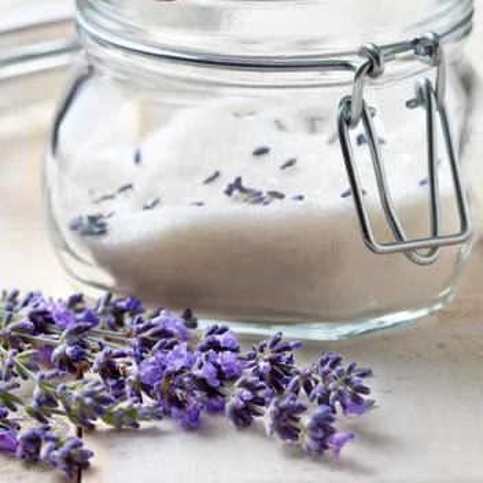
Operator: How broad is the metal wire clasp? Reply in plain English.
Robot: A gripper closing on the metal wire clasp needs an opening of about 2.7 cm.
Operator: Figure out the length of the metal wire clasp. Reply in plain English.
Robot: Judging from the image, the metal wire clasp is about 5.4 cm long.
